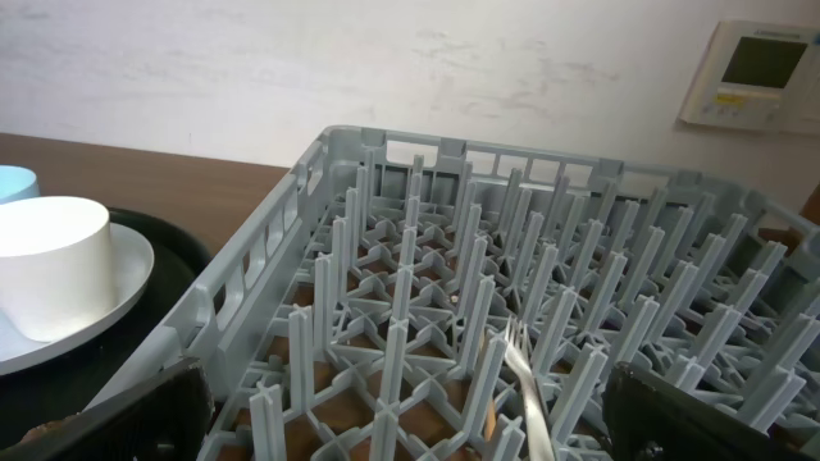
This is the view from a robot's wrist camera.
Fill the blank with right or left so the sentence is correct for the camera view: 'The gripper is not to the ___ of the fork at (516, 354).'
Right.
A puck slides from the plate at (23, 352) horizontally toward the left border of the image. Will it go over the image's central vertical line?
No.
